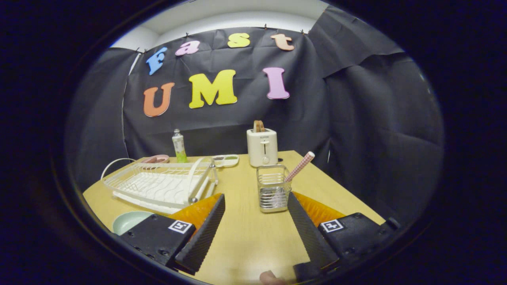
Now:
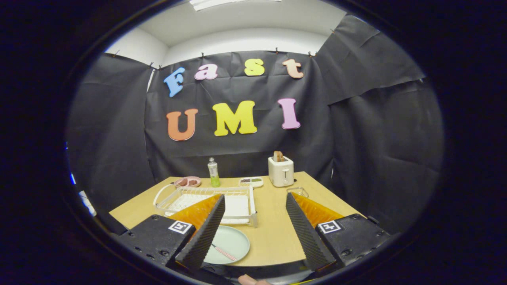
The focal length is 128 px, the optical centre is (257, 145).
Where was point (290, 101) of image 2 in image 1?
[278, 71]
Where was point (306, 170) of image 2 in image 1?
[296, 148]
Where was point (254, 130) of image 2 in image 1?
[234, 100]
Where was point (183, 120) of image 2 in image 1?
[159, 94]
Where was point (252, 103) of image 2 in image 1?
[232, 71]
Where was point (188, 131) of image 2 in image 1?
[163, 105]
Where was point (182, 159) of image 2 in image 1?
[154, 136]
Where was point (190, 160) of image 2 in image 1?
[162, 137]
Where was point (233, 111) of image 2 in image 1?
[211, 81]
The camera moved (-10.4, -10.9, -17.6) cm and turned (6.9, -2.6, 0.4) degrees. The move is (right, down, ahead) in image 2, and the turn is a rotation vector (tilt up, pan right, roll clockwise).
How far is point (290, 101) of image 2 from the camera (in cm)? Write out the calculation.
Same point in image 1: (278, 71)
Lens distortion: too large to triangulate
Estimated depth ≈ 105.3 cm
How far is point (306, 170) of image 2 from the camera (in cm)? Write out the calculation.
Same point in image 1: (296, 148)
Lens distortion: small
Corrected for the turn = (296, 148) rotated by (-6.9, 2.6, -0.4) degrees = (303, 163)
Parallax in y = 163 − 170 = -7 px, too small to triangulate
Estimated depth ≈ 108.7 cm
